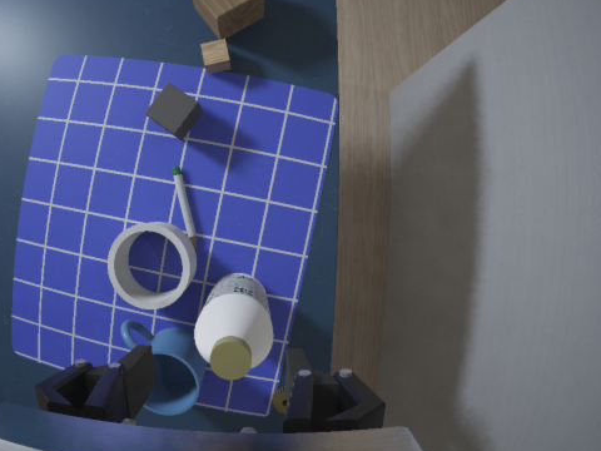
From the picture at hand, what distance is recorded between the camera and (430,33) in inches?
45.90

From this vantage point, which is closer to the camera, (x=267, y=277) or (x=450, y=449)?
(x=267, y=277)

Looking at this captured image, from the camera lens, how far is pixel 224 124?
411 mm

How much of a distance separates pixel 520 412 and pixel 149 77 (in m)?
0.732

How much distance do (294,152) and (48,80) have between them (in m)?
0.334

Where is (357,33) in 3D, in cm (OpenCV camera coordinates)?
(19.8, -64.3, 113.2)

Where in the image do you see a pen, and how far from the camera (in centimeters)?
(184, 206), 40.0 centimeters

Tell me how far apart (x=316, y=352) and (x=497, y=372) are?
1.241 ft

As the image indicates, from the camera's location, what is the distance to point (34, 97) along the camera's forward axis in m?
0.376

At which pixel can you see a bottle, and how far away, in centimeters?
(234,326), 27.4 centimeters

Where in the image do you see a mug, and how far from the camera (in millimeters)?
(169, 368), 411 millimeters

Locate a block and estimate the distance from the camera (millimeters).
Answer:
(174, 112), 363 millimeters

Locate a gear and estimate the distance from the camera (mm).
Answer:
(279, 400), 418 mm

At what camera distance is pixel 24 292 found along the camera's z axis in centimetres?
38.5

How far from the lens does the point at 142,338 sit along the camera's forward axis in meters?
0.409

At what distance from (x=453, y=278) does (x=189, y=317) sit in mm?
582

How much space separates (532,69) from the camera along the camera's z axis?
490 millimetres

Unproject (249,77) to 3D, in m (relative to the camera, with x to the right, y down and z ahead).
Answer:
(-0.057, -0.175, 0.413)

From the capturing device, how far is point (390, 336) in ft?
3.669

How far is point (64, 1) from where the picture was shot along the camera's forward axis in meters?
0.373
